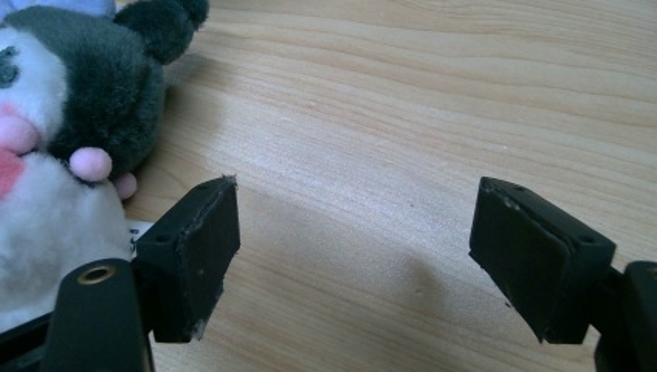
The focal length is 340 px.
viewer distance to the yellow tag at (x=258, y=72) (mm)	Yellow tag not visible
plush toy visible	Yes
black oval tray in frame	No
